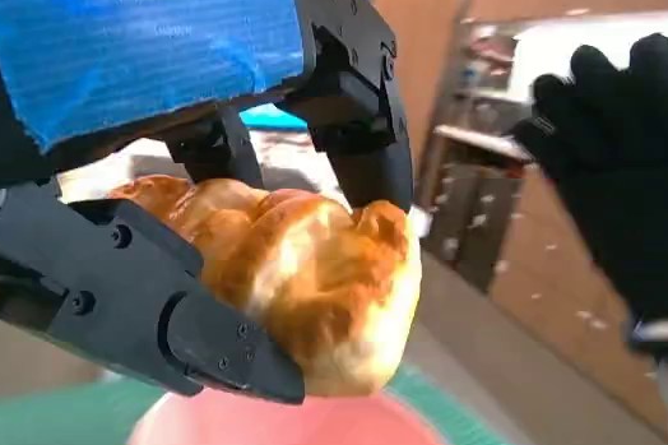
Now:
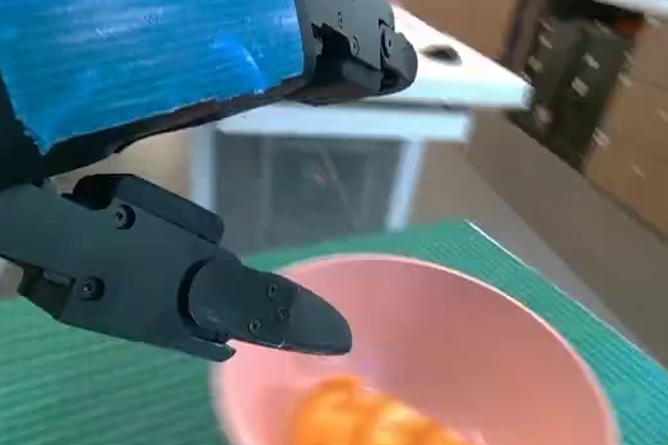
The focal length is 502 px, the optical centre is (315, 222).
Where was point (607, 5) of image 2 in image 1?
[496, 153]
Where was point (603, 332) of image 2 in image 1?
[487, 440]
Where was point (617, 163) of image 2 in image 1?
[517, 288]
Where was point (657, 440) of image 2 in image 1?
out of view
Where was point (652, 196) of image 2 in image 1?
[549, 319]
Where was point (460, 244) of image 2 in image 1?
hidden
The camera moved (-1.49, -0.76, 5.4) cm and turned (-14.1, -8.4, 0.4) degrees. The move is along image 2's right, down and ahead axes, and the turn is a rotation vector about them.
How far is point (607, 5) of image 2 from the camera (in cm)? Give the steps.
In image 1: (496, 153)
Lens distortion: small
Without the rotation = (496, 153) rotated by (14.1, 8.4, -0.4) degrees = (601, 8)
Shift in x = 601 - 607 = -6 px, too small to triangulate
Depth by eye ≈ 241.3 cm
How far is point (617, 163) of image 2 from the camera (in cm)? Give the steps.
In image 1: (517, 288)
Lens distortion: small
Without the rotation = (517, 288) rotated by (14.1, 8.4, -0.4) degrees = (608, 162)
Shift in x = 608 - 617 = -9 px, too small to triangulate
Depth by eye ≈ 228.0 cm
